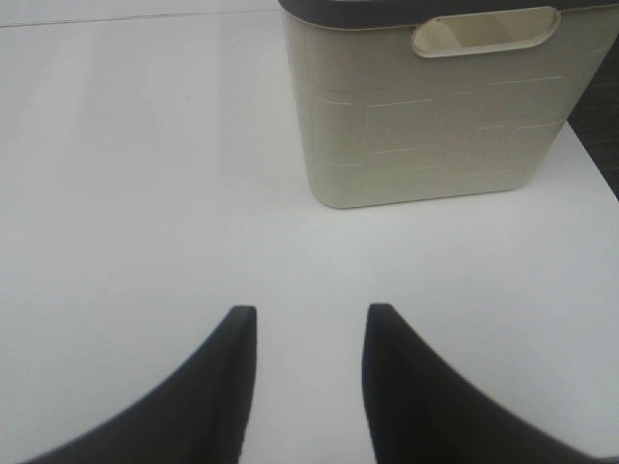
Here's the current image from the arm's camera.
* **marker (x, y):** Not visible
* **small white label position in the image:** No small white label visible
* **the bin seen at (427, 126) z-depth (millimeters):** 360
